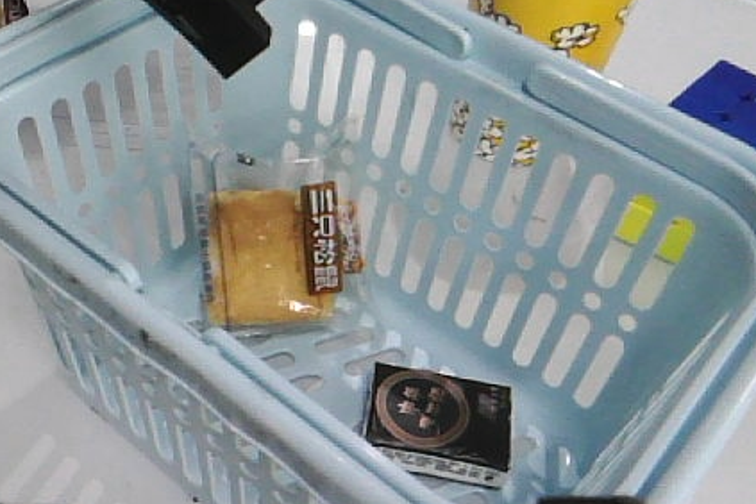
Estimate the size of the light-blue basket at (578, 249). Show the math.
Real size: about 31.1 cm
Opposite edges: (4, 30), (696, 484)
Apparent size = sqrt((696 - 4)^2 + (484 - 30)^2) = 828 px
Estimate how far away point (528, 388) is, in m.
0.48
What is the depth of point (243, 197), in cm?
47.0
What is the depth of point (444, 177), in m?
0.45
